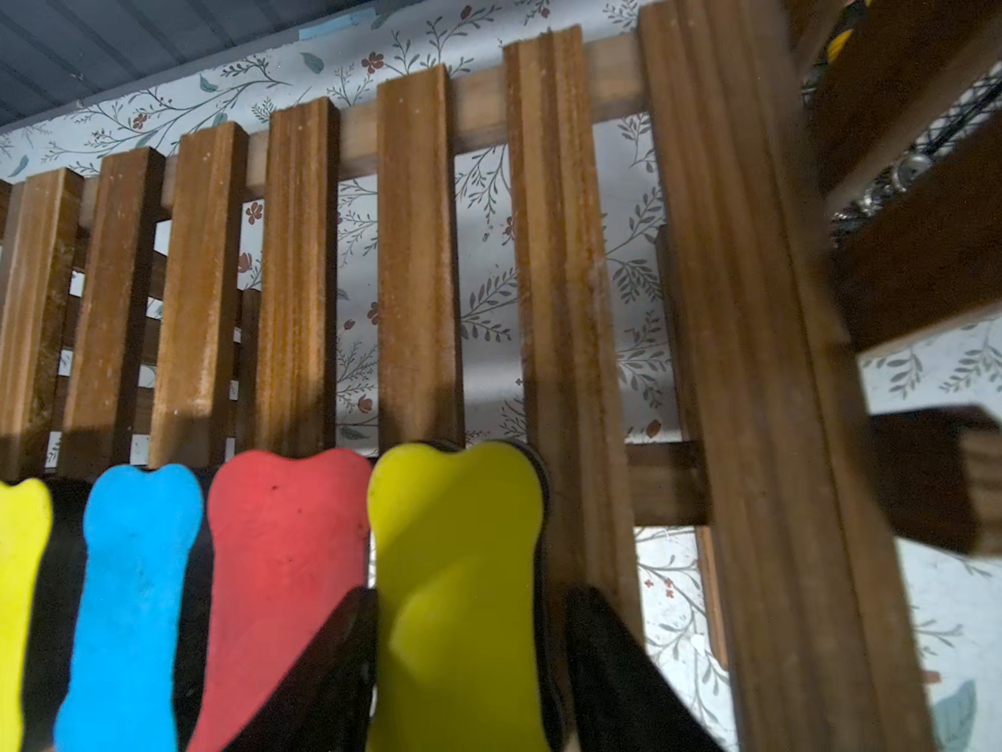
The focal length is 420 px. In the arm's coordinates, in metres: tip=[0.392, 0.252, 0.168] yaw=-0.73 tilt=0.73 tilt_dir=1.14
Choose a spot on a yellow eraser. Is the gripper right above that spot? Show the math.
Yellow eraser: at (456, 514)
Where the gripper would land: (480, 609)
Error right in the picture ≈ -0.003 m
Error up in the picture ≈ 0.020 m
Picture right, in the arm's axes = (cos(yaw), sin(yaw)) = (cos(-0.73), sin(-0.73)) = (0.745, -0.667)
Picture up, in the arm's axes = (-sin(yaw), cos(yaw)) = (0.667, 0.745)
Move = error right × picture right + error up × picture up = -0.003 × (0.745, -0.667) + 0.020 × (0.667, 0.745) = (0.011, 0.017) m
Goal = tip + move = (0.392, 0.252) + (0.011, 0.017) = (0.403, 0.269) m
Distance to move = √(0.011² + 0.017²) = 0.02025 m
Lined up (within 0.02 m)? 0.02025 ≥ 0.02, so no
